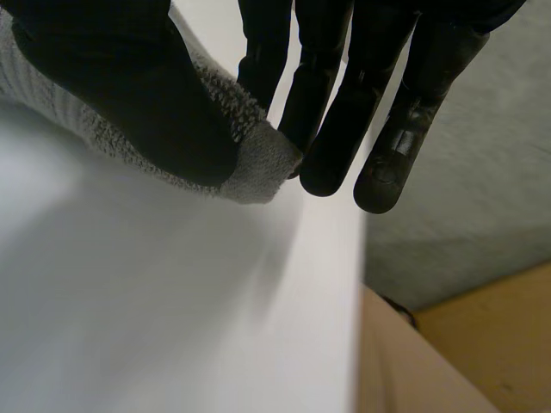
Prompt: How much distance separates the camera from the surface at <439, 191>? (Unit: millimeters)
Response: Approx. 711 millimeters.

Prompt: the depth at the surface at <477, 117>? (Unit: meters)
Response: Approx. 0.603 meters.

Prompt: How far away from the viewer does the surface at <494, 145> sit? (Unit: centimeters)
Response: Approx. 61.9 centimeters.

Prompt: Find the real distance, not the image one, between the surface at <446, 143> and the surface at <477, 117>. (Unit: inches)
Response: Approx. 2.7 inches.

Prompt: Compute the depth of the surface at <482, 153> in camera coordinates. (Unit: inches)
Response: Approx. 25.0 inches.

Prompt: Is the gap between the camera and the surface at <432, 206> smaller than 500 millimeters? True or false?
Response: False.

